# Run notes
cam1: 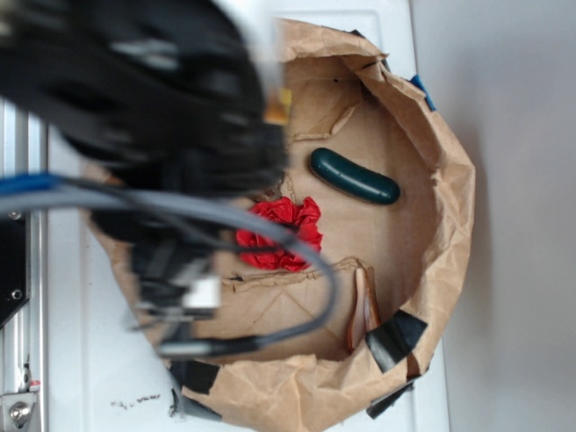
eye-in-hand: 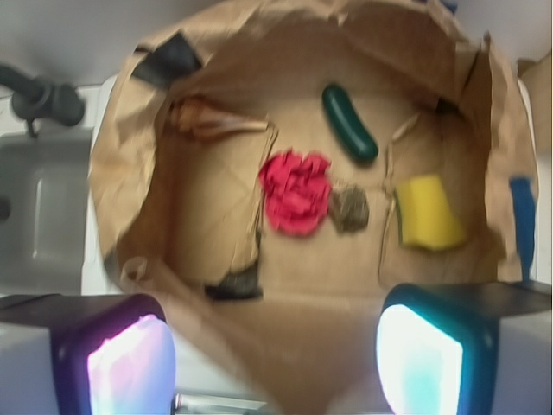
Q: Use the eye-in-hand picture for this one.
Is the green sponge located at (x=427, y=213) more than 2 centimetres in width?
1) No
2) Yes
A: 2)
